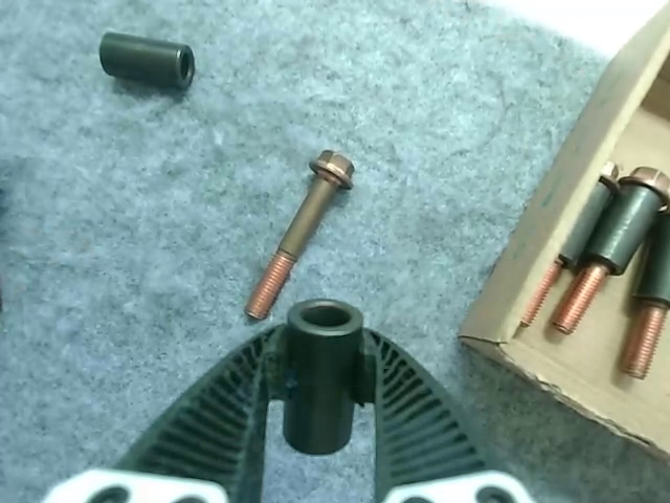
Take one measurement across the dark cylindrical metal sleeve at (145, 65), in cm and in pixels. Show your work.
True span ≈ 1.8 cm
Endpoints: (143, 82), (150, 39)
Span in the image = sqrt((150 - 143)^2 + (82 - 39)^2) = 44 px
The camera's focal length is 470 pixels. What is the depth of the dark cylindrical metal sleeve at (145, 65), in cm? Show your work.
Distance from the camera = focal length * true span / span in the image = 470 * 1.8 / 44 = 19.2 cm
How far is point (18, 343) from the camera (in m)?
0.193
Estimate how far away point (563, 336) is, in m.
0.197
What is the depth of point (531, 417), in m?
0.193
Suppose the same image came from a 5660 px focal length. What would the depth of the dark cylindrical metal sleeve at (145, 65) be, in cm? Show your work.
Distance from the camera = focal length * true span / span in the image = 5660 * 1.8 / 44 = 231.5 cm
